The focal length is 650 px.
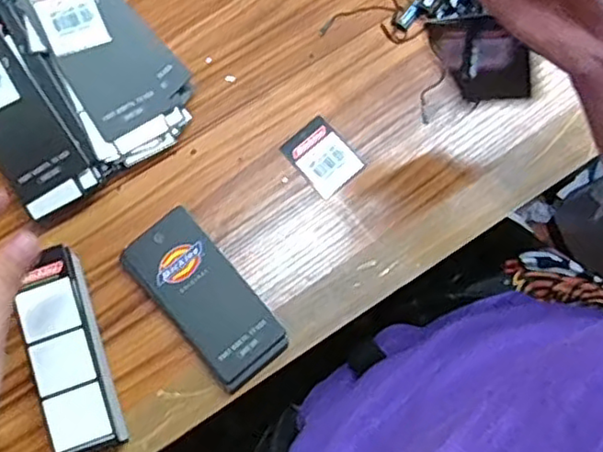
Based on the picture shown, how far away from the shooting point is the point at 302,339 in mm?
414

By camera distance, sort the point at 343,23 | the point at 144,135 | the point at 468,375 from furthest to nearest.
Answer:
the point at 343,23 > the point at 144,135 > the point at 468,375

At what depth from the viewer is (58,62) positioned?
40.2 centimetres

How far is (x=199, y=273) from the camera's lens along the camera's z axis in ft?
1.346

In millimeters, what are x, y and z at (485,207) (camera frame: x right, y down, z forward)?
(125, -13, 439)

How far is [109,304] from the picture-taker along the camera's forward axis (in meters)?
0.420

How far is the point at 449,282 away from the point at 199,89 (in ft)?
0.893

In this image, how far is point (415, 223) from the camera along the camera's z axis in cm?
43.7

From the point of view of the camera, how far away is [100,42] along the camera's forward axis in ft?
1.344

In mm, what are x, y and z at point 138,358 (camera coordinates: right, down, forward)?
(-105, 85, 413)

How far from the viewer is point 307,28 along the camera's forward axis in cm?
46.8

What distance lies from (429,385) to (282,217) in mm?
143

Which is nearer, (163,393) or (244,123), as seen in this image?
(163,393)

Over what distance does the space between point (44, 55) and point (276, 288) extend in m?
0.206

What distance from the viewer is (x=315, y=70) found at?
45.9 cm

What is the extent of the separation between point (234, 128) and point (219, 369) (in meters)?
0.164

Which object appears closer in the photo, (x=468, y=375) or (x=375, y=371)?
(x=468, y=375)

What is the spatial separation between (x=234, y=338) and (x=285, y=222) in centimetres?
8.4

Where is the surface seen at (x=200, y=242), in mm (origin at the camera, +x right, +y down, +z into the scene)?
(-65, 10, 415)

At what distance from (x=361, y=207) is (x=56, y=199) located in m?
0.199

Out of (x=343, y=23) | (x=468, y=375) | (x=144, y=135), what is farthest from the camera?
(x=343, y=23)

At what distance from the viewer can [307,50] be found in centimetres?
46.3

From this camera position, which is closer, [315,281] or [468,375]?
[468,375]
